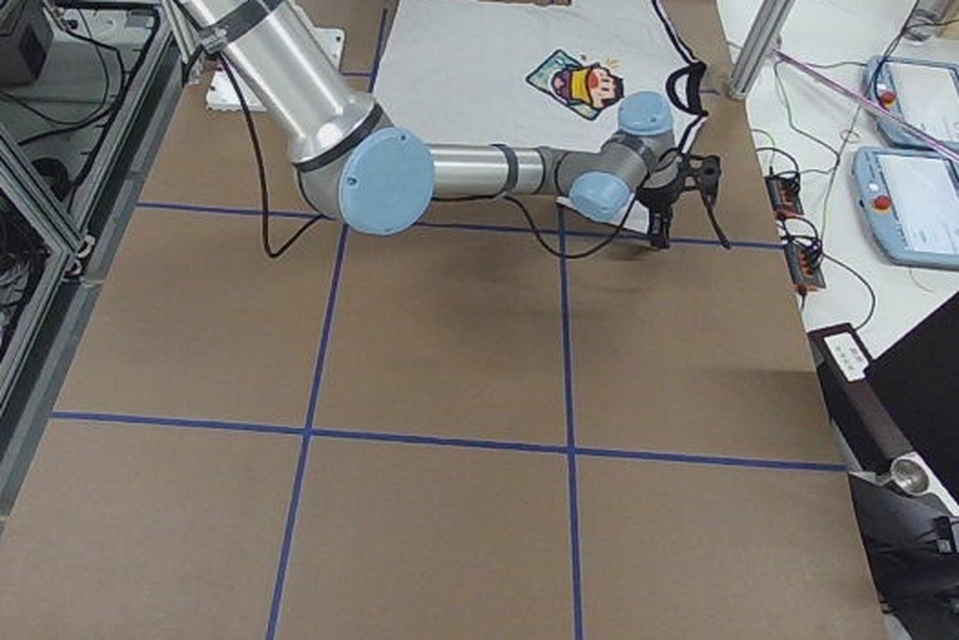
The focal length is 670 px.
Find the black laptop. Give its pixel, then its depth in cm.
(948, 389), 87.8 cm
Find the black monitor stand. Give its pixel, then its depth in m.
(925, 555), 0.978 m
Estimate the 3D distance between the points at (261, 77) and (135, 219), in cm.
70.1
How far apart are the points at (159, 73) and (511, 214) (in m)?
1.983
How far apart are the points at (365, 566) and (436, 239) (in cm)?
55.0
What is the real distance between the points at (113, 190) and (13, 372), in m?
0.726
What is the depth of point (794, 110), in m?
1.567
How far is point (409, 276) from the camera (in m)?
1.179
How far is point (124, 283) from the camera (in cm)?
116.7
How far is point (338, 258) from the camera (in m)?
1.206
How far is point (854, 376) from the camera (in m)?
1.106
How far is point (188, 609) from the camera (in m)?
0.884
